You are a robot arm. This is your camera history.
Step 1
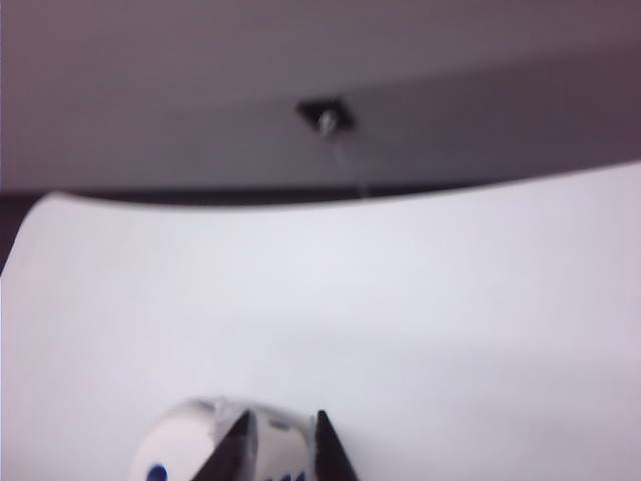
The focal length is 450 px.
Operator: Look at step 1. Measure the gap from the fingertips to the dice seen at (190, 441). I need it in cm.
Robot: About 19.6 centimetres straight-line.
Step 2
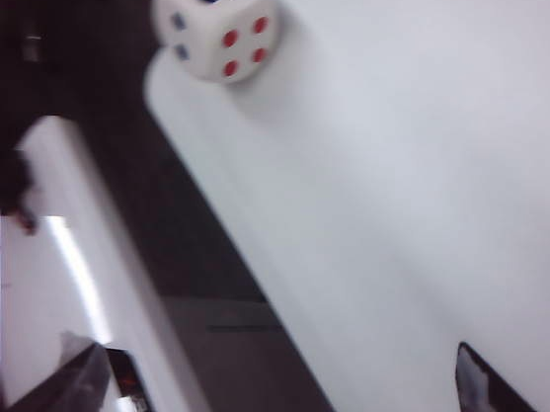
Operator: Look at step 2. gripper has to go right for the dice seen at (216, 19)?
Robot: no
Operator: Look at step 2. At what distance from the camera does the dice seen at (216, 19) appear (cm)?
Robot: Maybe 36.8 centimetres.
